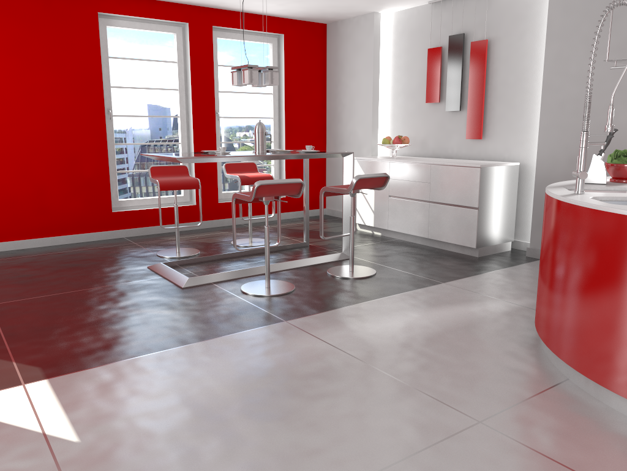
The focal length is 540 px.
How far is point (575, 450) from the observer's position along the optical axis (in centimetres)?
208

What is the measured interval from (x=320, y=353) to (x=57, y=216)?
3981 millimetres

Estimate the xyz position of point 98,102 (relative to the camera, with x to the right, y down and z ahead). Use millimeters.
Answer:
(-2298, -1415, 5798)

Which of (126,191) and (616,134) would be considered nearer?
(616,134)

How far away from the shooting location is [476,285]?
427 centimetres

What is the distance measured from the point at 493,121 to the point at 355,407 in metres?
4.14

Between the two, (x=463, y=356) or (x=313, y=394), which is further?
(x=463, y=356)

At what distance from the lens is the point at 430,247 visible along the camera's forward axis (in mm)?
5646

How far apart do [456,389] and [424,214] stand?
10.7ft

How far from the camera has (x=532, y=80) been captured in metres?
5.23

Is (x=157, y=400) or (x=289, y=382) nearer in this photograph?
(x=157, y=400)

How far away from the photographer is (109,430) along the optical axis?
2.22 m

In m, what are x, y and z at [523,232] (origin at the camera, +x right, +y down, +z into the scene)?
(2.12, -0.03, 5.50)

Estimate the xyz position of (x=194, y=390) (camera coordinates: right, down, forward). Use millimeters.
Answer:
(-559, 729, 2549)

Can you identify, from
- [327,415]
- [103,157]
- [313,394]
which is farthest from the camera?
[103,157]

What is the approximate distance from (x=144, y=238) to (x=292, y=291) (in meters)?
2.67

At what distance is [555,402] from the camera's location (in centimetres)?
244

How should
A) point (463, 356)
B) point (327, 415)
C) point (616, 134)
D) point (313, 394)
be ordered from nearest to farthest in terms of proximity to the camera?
point (327, 415)
point (313, 394)
point (463, 356)
point (616, 134)

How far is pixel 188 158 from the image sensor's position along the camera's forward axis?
13.3ft

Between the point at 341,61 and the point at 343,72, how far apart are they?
0.49ft

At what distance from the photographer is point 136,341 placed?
3.15 metres

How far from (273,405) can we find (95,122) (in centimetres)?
447

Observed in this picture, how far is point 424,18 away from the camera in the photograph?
6.22 m
